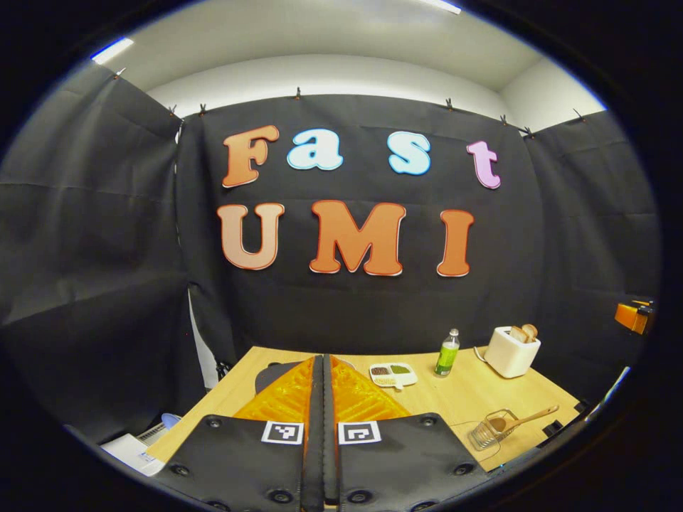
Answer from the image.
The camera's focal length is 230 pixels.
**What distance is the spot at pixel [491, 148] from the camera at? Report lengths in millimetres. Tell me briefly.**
Looks like 830mm.

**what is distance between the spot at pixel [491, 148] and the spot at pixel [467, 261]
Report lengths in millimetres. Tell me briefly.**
It's about 666mm.

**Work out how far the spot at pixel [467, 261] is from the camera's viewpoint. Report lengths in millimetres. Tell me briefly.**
867mm or so.

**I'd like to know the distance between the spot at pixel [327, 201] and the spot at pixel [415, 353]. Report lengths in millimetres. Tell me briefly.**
I get 827mm.

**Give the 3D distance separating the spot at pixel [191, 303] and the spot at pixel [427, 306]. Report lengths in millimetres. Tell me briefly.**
It comes to 1082mm.

